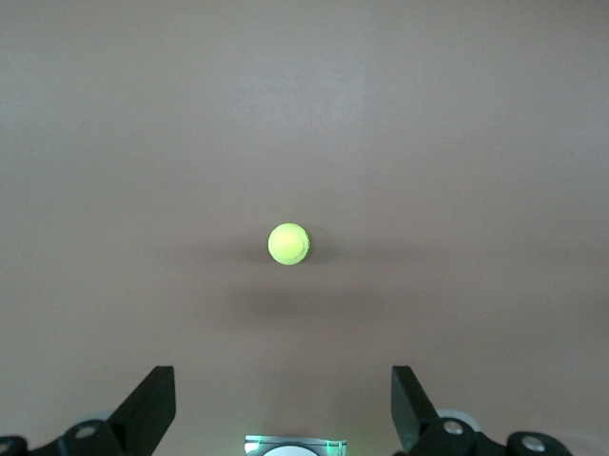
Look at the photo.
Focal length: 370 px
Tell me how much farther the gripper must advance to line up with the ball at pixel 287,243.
about 16.2 inches
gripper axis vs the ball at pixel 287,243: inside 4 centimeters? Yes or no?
yes
